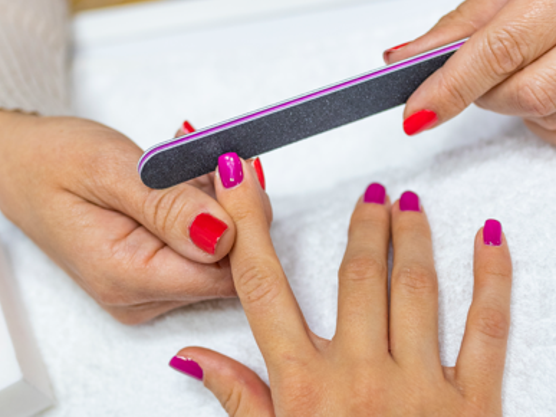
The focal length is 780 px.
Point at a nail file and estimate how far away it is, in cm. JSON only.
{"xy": [290, 120], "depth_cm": 28.9}
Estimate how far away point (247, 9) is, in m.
0.448
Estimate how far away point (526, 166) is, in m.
0.346
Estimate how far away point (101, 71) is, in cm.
42.7
